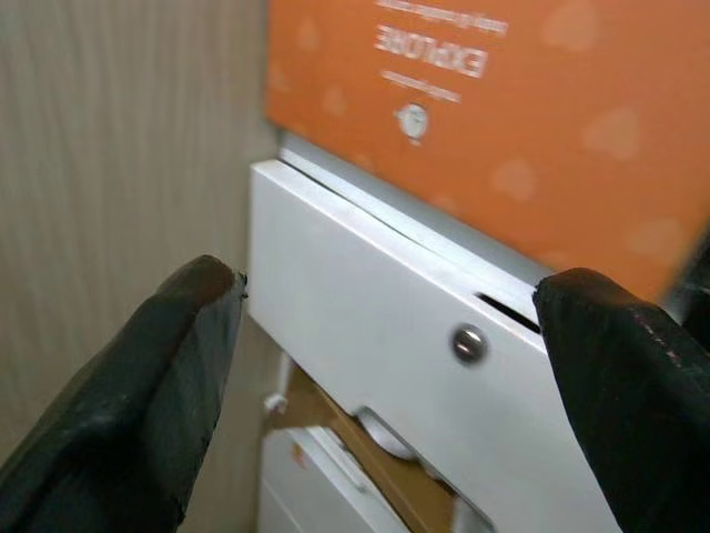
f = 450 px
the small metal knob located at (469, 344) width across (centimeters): 1.9
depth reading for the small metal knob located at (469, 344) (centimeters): 22.8
